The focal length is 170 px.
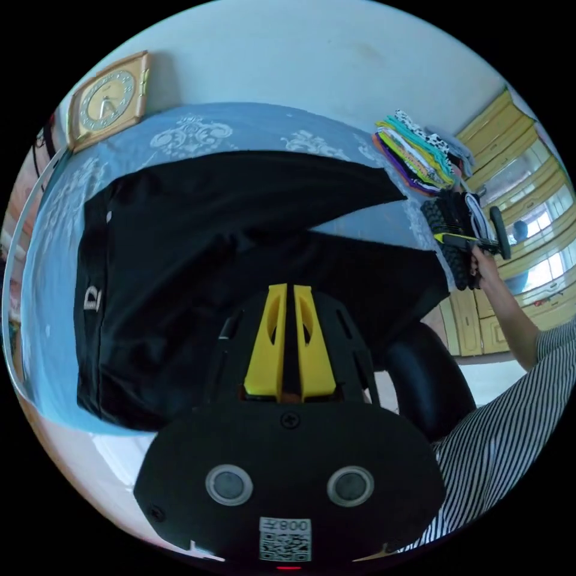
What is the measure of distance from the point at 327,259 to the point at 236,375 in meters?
0.311

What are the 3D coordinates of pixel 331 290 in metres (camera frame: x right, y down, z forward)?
(0.078, -0.006, 0.328)

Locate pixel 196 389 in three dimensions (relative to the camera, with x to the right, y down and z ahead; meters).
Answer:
(-0.141, 0.142, 0.201)

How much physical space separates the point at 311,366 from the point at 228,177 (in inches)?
16.53

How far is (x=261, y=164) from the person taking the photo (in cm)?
36.4

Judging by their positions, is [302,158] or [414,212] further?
[414,212]

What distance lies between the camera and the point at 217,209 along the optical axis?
0.932 feet

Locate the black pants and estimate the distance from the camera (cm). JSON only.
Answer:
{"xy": [198, 240], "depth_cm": 25.0}

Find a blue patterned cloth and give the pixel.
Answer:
(198,129)

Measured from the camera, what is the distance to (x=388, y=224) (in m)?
0.476

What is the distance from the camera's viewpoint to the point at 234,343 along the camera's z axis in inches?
3.07

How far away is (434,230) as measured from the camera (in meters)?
0.584

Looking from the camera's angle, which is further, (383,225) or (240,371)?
(383,225)

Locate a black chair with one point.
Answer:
(426,384)

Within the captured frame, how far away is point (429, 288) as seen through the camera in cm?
45.4

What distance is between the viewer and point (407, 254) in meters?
0.460

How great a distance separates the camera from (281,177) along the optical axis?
371 millimetres

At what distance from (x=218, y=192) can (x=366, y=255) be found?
0.373 metres

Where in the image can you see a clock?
(108,99)

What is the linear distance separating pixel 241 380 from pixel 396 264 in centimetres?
49.2

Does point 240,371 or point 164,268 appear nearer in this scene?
point 240,371
